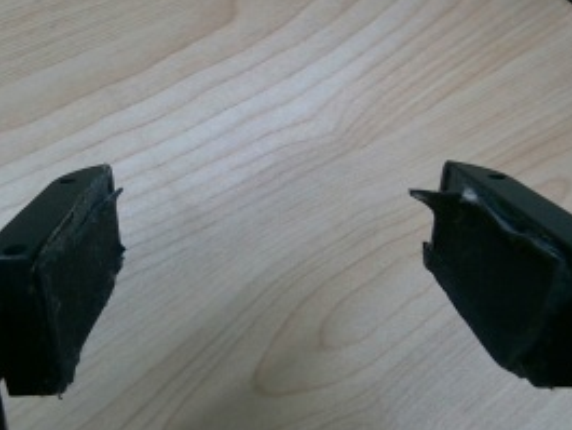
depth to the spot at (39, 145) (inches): 5.8
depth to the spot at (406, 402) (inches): 5.1
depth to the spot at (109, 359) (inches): 4.8
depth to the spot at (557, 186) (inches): 6.6
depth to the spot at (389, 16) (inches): 7.6
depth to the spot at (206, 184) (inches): 5.9
